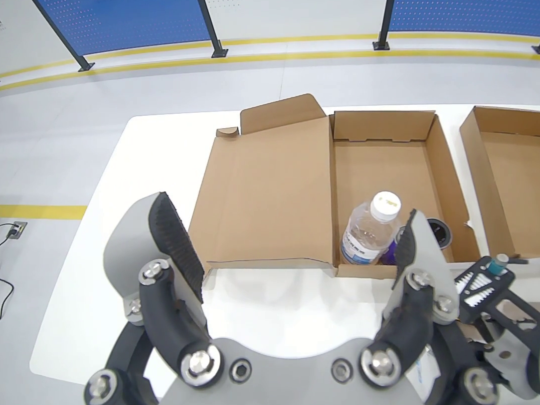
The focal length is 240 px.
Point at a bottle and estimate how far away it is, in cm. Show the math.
Pixel: (373, 225)
Endpoints: (350, 216), (392, 240)
Size in pixels = √((392 - 350)² + (240 - 216)²) = 48 px
True size ≈ 6.1 cm
Depth = focal length × true size / size in pixels = 240 × 6.1 / 48 = 30.5 cm
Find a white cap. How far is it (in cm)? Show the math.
Pixel: (386, 205)
Endpoints: (378, 220), (392, 192)
Size in pixels = √((392 - 378)² + (220 - 192)²) = 31 px
True size ≈ 3.4 cm
Depth = focal length × true size / size in pixels = 240 × 3.4 / 31 = 26.3 cm
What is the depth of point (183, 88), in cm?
198.8
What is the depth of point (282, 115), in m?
0.506
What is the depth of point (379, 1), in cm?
182.7
